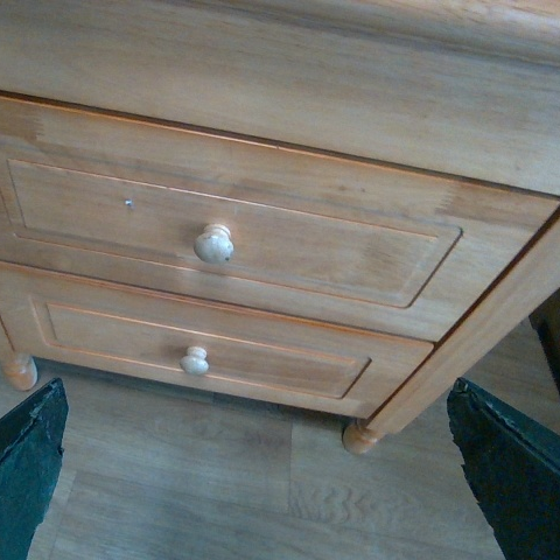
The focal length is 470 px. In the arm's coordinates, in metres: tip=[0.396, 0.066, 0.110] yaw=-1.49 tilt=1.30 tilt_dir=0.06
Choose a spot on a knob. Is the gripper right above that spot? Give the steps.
Knob: at (215, 247)
Spot straight below the gripper: below the picture
Gap right in the picture ≈ 0.001 m
Gap up in the picture ≈ 0.164 m
Picture right, in the arm's axes = (cos(yaw), sin(yaw)) = (cos(-1.49), sin(-1.49)) = (0.081, -0.997)
Picture up, in the arm's axes = (-sin(yaw), cos(yaw)) = (0.997, 0.081)
Move = gap right · picture right + gap up · picture up = 0.001 · (0.081, -0.997) + 0.164 · (0.997, 0.081) = (0.164, 0.012) m
Goal = tip + move = (0.396, 0.066) + (0.164, 0.012) = (0.560, 0.078) m
Length of the move = √(0.164² + 0.012²) = 0.164 m
Lined up (within 0.02 m)? 0.164 ≥ 0.02, so no
